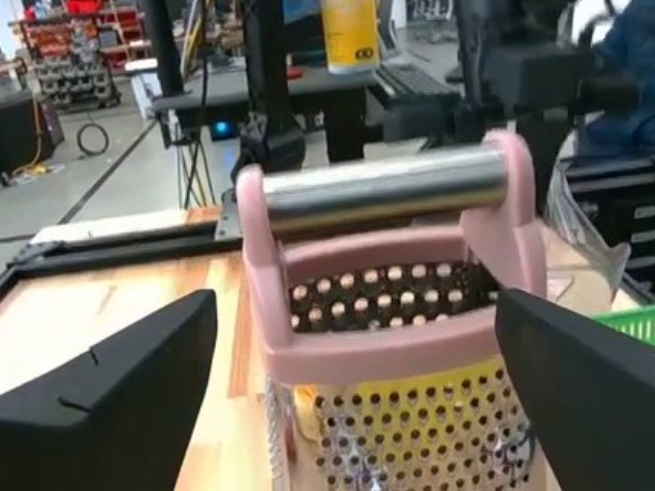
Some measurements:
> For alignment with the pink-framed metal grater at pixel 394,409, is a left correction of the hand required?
no
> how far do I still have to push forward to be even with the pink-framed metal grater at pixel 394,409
That'd be 2.1 inches.
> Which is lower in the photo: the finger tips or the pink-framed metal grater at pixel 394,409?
In the photo, the pink-framed metal grater at pixel 394,409 appears lower than the finger tips.
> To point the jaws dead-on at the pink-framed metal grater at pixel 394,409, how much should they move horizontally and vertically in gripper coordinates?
It's 0.7 inches right and 2.9 inches down.
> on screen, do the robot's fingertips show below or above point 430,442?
The robot's fingertips appear above point 430,442 in the photo.
